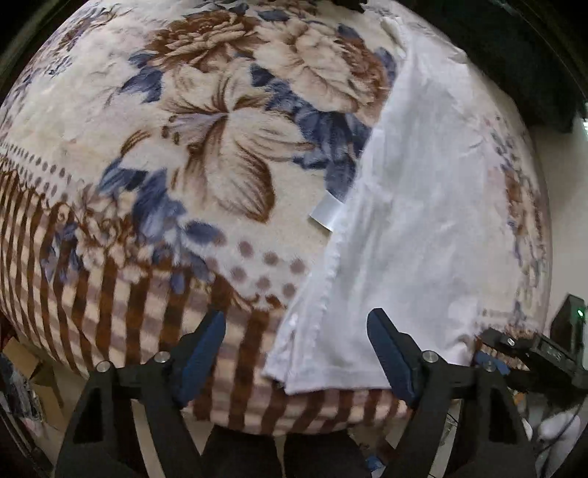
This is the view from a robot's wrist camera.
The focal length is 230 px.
Do you have the shirt in sight? -> Yes
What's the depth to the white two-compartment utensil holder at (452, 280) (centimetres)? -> Not in view
Is point (380, 96) located more distant from the camera compared to point (114, 145)? -> Yes
please estimate depth for the blanket at (165, 147)
Report lengths in centimetres. -> 14.1 cm
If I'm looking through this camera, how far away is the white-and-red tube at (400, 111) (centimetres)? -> White-and-red tube not found
